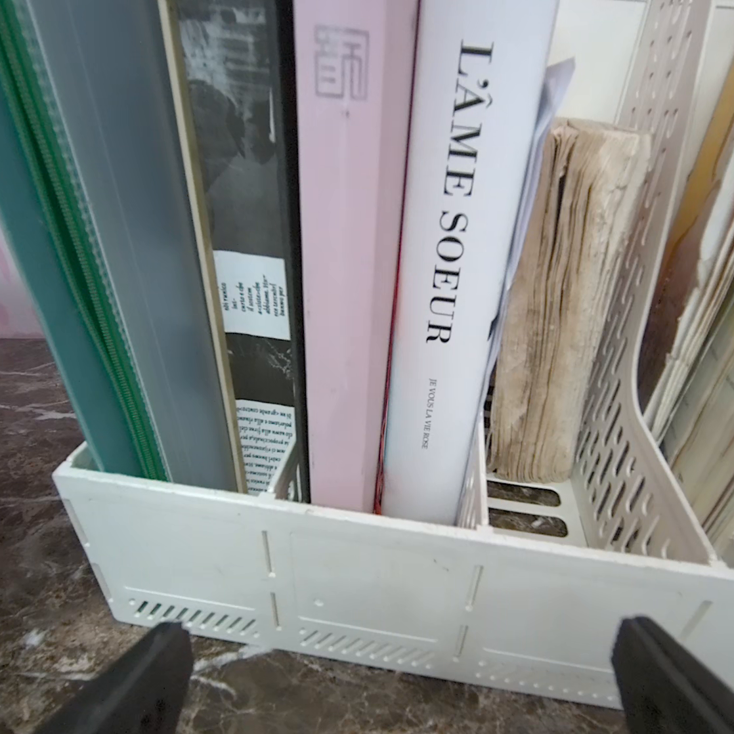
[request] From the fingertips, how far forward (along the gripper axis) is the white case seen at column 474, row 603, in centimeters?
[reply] Around 5.7 centimeters
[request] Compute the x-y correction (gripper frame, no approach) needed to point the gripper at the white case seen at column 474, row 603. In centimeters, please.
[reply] 2.9 centimeters to the right, 5.6 centimeters down
